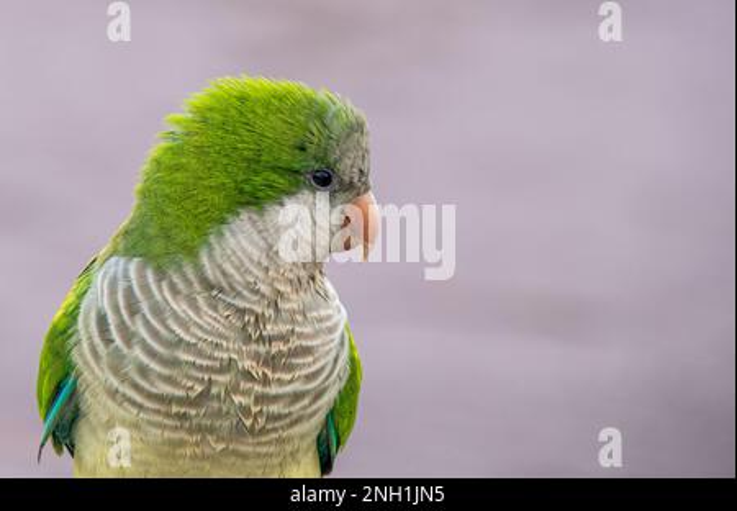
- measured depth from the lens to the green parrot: 0.364 m.
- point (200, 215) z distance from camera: 0.362 m.
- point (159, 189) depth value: 0.366 m.
